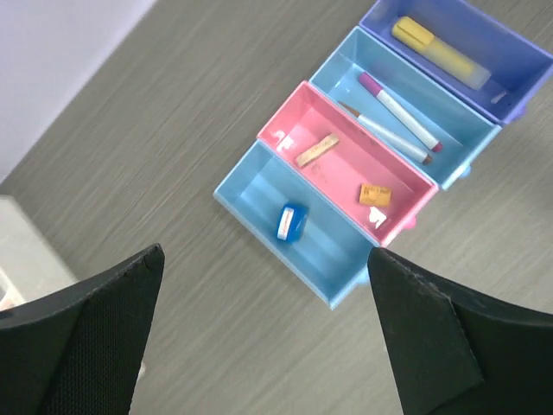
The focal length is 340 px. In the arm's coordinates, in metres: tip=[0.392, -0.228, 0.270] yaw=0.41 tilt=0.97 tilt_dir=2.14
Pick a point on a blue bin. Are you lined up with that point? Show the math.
Blue bin: pixel (329, 257)
Spot straight below the gripper: (321, 241)
Error right in the image ≈ 0.009 m
Error up in the image ≈ -0.018 m
Image right, in the arm's axes = (cos(yaw), sin(yaw)) = (cos(0.41), sin(0.41)) = (0.917, 0.399)
Image up, in the arm's axes = (-sin(yaw), cos(yaw)) = (-0.399, 0.917)
Move = error right × image right + error up × image up = 0.009 × (0.917, 0.399) + (-0.018) × (-0.399, 0.917) = (0.015, -0.013) m
Target = tip + move = (0.392, -0.228) + (0.015, -0.013) = (0.407, -0.241) m
Length of the move = √(0.015² + (-0.013)²) = 0.01985 m
Lined up (within 0.02 m)? 0.01985 < 0.02, so yes
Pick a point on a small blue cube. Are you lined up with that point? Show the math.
Small blue cube: pixel (292, 218)
Spot straight below the gripper: (321, 241)
Error right in the image ≈ -0.026 m
Error up in the image ≈ 0.025 m
Image right, in the arm's axes = (cos(yaw), sin(yaw)) = (cos(0.41), sin(0.41)) = (0.917, 0.399)
Image up, in the arm's axes = (-sin(yaw), cos(yaw)) = (-0.399, 0.917)
Move = error right × image right + error up × image up = -0.026 × (0.917, 0.399) + 0.025 × (-0.399, 0.917) = (-0.034, 0.013) m
Target = tip + move = (0.392, -0.228) + (-0.034, 0.013) = (0.358, -0.215) m
Length of the move = √((-0.034)² + 0.013²) = 0.036 m
Lined up (within 0.02 m)? 0.036 ≥ 0.02, so no
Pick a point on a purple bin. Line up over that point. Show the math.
Purple bin: pixel (519, 65)
Spot straight below the gripper: (321, 241)
Error right in the image ≈ 0.196 m
Error up in the image ≈ 0.169 m
Image right, in the arm's axes = (cos(yaw), sin(yaw)) = (cos(0.41), sin(0.41)) = (0.917, 0.399)
Image up, in the arm's axes = (-sin(yaw), cos(yaw)) = (-0.399, 0.917)
Move = error right × image right + error up × image up = 0.196 × (0.917, 0.399) + 0.169 × (-0.399, 0.917) = (0.112, 0.233) m
Target = tip + move = (0.392, -0.228) + (0.112, 0.233) = (0.504, 0.005) m
Length of the move = √(0.112² + 0.233²) = 0.259 m
Lined up to begin with (within 0.02 m)? 0.259 ≥ 0.02, so no
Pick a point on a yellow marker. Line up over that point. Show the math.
Yellow marker: pixel (408, 30)
Spot straight below the gripper: (321, 241)
Error right in the image ≈ 0.100 m
Error up in the image ≈ 0.231 m
Image right, in the arm's axes = (cos(yaw), sin(yaw)) = (cos(0.41), sin(0.41)) = (0.917, 0.399)
Image up, in the arm's axes = (-sin(yaw), cos(yaw)) = (-0.399, 0.917)
Move = error right × image right + error up × image up = 0.100 × (0.917, 0.399) + 0.231 × (-0.399, 0.917) = (0.000, 0.252) m
Target = tip + move = (0.392, -0.228) + (0.000, 0.252) = (0.392, 0.024) m
Length of the move = √(0.000² + 0.252²) = 0.252 m
Lined up to begin with (within 0.02 m)? 0.252 ≥ 0.02, so no
